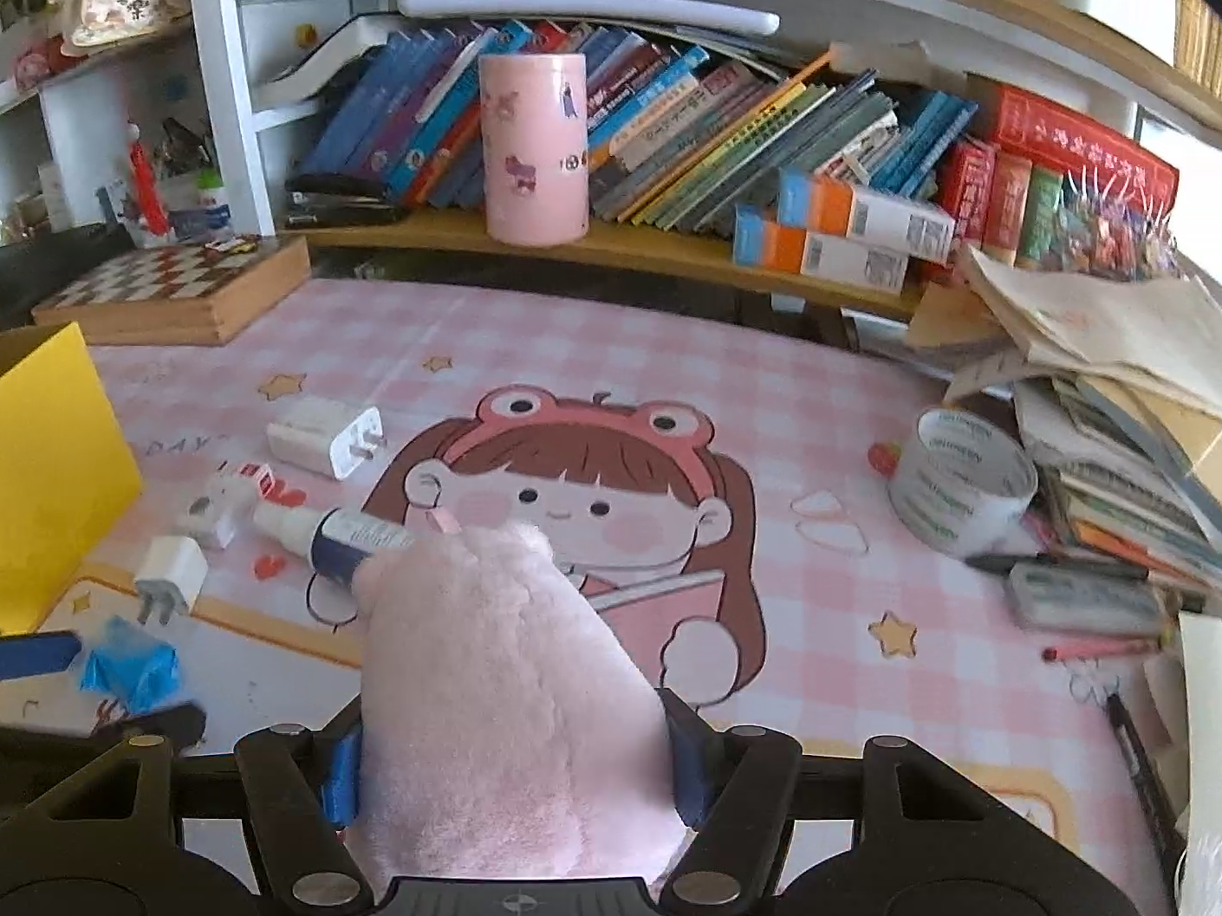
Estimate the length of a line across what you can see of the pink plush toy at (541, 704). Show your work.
True span ≈ 5.4 cm
Opposite edges: (362, 712), (659, 700)
Span in the image = √((659 - 362)² + (712 - 700)²) = 297 px
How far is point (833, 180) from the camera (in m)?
0.402
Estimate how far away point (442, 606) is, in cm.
12.3
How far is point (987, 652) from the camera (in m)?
0.243
